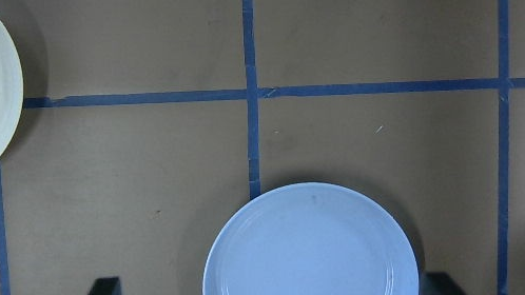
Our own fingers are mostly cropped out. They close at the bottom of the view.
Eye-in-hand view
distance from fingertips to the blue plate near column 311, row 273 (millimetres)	337
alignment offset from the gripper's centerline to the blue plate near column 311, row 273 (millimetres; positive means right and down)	[64, 135]
